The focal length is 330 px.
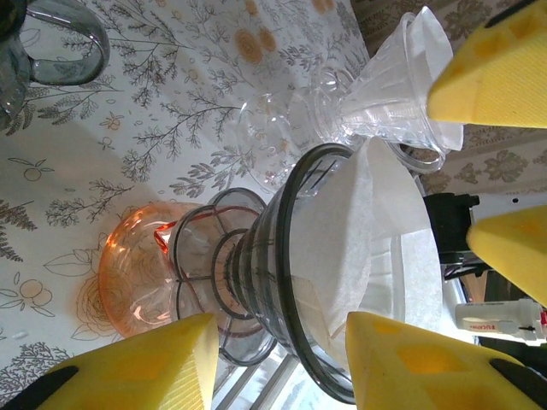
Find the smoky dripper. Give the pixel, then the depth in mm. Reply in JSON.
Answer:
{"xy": [264, 256], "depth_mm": 116}

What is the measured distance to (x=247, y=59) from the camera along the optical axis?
361mm

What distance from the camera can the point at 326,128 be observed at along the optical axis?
0.893ft

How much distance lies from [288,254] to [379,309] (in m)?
0.085

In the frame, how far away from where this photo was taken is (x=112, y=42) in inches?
9.75

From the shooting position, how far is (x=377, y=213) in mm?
172

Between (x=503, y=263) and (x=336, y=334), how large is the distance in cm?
5.4

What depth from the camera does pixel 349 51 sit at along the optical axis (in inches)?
22.18

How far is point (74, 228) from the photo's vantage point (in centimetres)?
20.9

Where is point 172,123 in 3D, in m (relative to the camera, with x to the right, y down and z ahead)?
(-0.087, -0.068, 0.276)

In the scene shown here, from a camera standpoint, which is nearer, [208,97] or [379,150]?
[379,150]

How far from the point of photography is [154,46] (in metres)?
0.275

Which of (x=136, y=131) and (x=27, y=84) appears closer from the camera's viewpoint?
(x=27, y=84)

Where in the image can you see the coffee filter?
(376, 221)

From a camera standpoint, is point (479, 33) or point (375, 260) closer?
point (479, 33)

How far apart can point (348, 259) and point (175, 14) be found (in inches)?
11.56

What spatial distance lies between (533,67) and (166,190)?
0.764 feet

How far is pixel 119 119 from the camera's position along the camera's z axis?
24.3cm

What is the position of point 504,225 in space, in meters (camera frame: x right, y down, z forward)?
(0.065, 0.006, 0.094)
